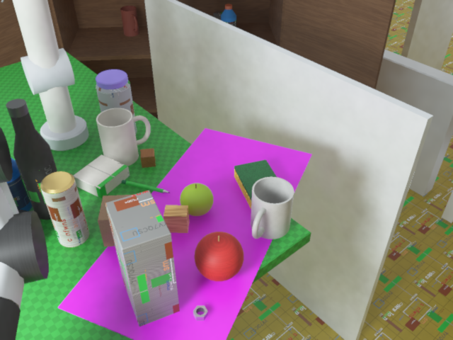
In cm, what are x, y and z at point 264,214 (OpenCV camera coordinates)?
(6.4, 7.5, 77.6)

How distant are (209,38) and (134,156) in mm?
538

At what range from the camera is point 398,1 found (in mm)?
3871

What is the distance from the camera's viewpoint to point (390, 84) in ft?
6.158

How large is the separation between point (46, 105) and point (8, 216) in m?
0.471

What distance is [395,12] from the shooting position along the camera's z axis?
3.670 m

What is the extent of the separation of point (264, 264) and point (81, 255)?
313mm

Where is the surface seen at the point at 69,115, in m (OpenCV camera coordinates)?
(-0.341, -0.119, 0.994)

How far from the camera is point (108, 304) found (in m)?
0.707

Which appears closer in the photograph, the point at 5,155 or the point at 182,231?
the point at 5,155

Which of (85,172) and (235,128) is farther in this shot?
(235,128)

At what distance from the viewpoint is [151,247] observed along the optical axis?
58.8 centimetres

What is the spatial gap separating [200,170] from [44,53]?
1.246 feet

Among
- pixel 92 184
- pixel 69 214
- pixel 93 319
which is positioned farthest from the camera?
pixel 92 184

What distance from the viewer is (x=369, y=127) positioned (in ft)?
3.385

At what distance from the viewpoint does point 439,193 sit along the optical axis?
200.4 centimetres

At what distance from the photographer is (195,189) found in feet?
2.713

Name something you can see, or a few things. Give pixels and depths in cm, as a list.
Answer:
- mug [120,136]: 92.3 cm
- box [101,176]: 90.7 cm
